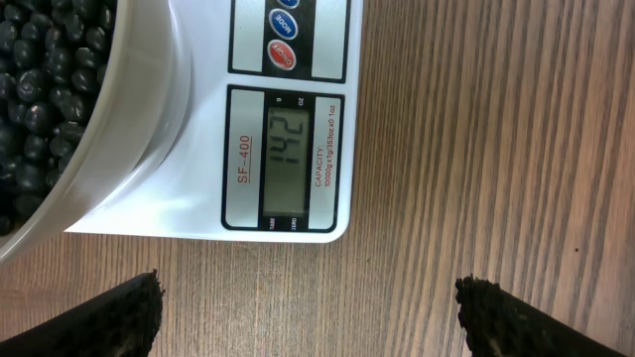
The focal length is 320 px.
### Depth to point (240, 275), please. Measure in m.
0.177

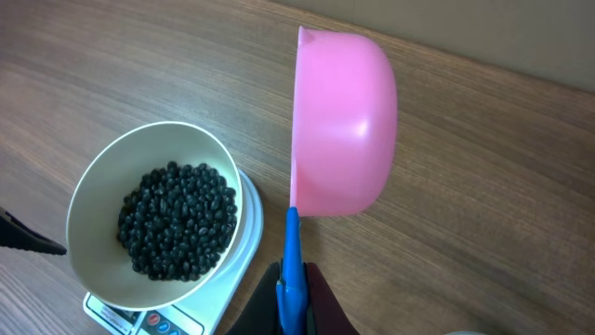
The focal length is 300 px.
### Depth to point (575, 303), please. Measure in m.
0.277

